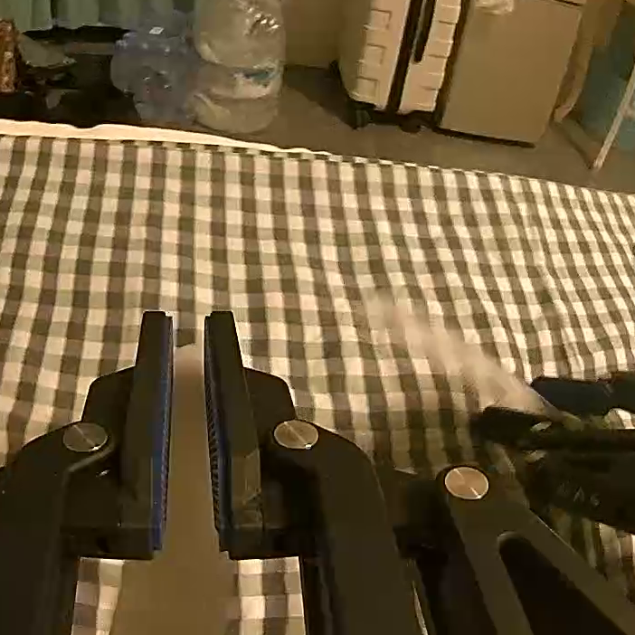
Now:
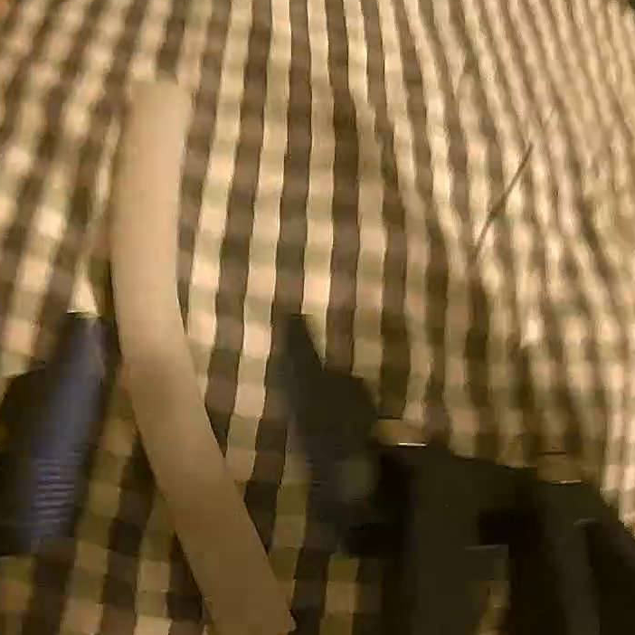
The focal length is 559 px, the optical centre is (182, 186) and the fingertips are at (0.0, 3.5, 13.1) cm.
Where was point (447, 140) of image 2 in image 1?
[365, 400]
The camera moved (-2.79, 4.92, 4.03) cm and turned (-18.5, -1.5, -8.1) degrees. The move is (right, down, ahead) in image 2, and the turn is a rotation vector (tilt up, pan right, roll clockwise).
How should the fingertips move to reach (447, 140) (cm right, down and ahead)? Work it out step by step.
Match in image 1: (365, 400)
Lens distortion: too large to triangulate
Depth ≈ 21.0 cm
Right of the camera ≈ 10.9 cm
Down from the camera ≈ -1.9 cm
From the fingertips = (right, down, depth) − fingertips = (10.9, -1.9, 21.0) − (0.0, 3.5, 13.1) = (10.9, -5.4, 7.9) cm
Between the fingers? no
